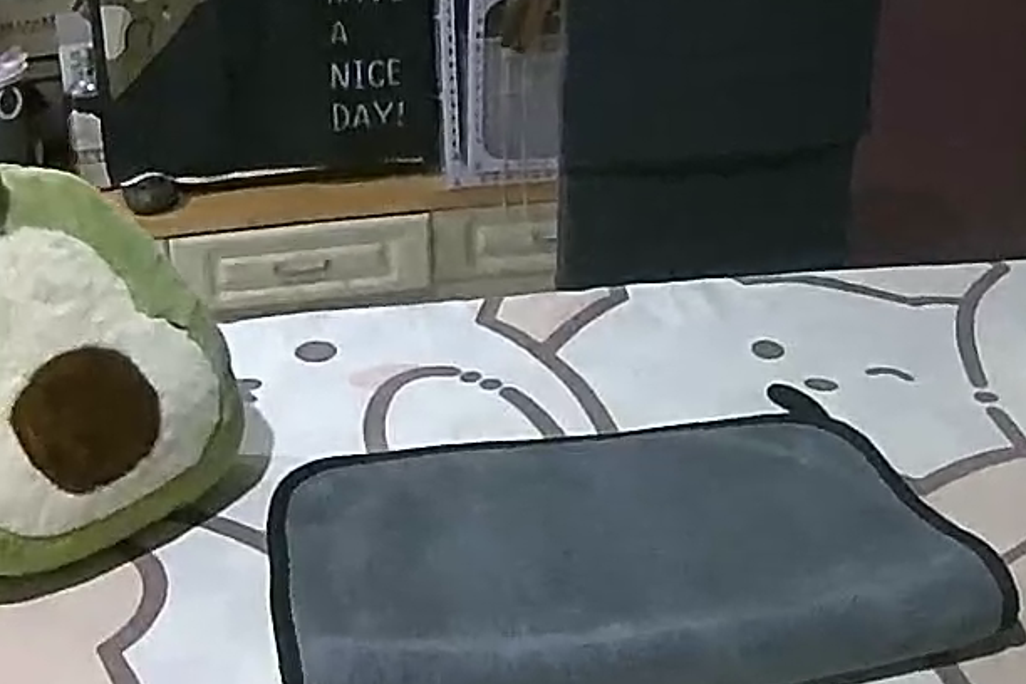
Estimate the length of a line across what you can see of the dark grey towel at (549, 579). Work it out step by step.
True size ~ 29.6 cm
Edges: (275, 620), (942, 521)
Apparent size = sqrt((942 - 275)**2 + (620 - 521)**2) = 674 px
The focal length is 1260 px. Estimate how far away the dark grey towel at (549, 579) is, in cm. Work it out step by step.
Distance = focal length * true size / apparent size = 1260 * 29.6 / 674 = 55.3 cm
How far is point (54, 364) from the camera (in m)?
0.513
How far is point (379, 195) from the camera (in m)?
2.259
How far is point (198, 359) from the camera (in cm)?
56.1
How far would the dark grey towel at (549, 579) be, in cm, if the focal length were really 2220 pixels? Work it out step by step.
Distance = focal length * true size / apparent size = 2220 * 29.6 / 674 = 97.5 cm
